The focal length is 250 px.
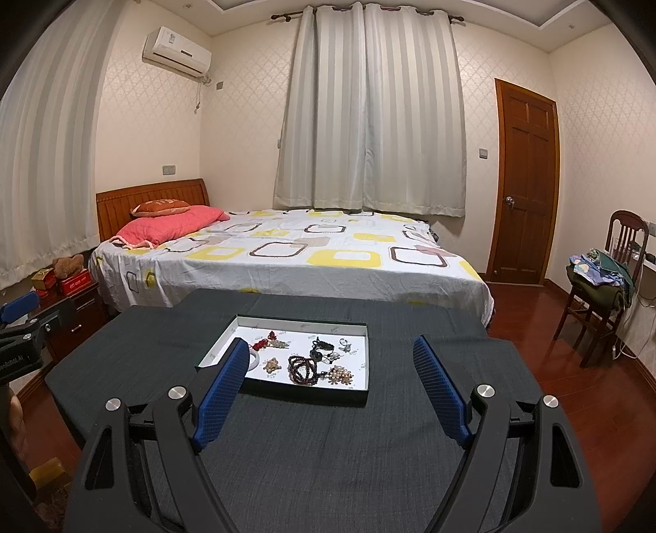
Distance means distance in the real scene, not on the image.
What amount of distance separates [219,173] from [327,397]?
8.092 feet

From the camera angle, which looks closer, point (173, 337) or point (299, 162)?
point (173, 337)

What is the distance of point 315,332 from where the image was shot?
58.5 centimetres

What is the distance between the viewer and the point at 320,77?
1.671 m

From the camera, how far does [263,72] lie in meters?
1.788

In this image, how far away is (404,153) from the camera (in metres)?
1.823

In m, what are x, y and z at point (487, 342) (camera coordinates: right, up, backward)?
(0.380, -0.165, -0.515)

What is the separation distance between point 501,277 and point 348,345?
90.18 inches

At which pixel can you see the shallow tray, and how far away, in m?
(303, 396), 0.395 m

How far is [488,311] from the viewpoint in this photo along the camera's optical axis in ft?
2.424

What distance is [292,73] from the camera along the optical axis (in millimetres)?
1736

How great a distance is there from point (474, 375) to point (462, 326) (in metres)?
0.216

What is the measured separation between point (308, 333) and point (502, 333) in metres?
1.485

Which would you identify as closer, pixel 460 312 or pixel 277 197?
pixel 460 312

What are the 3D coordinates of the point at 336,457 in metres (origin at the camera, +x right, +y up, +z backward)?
(0.007, -0.260, -0.291)

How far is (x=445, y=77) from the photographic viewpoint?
59.74 inches

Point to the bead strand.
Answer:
(303,369)

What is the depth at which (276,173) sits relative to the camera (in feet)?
7.037
